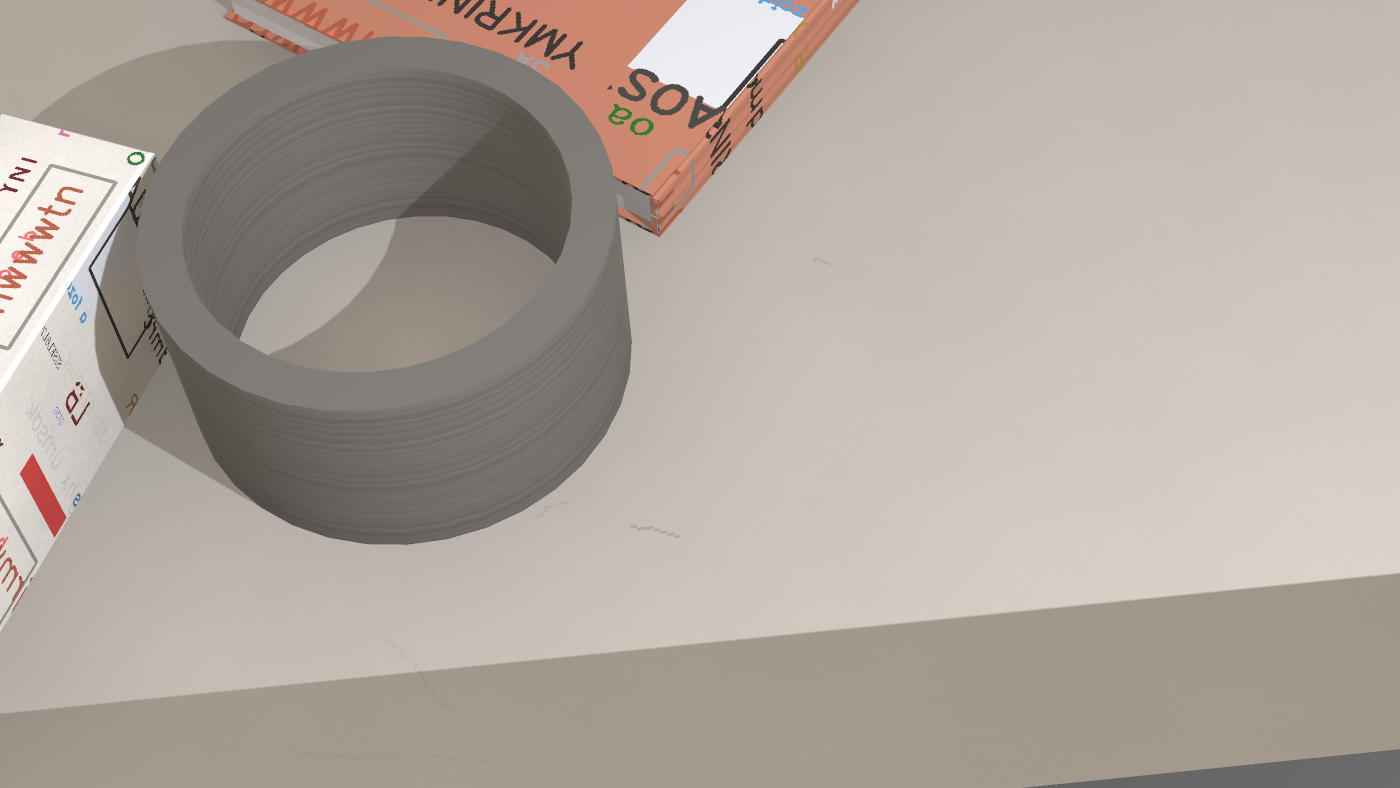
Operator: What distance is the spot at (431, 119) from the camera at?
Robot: 46.0 cm
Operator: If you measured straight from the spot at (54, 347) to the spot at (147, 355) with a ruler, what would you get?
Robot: 3.8 cm
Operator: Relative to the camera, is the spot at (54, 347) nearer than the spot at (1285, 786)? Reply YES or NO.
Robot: NO
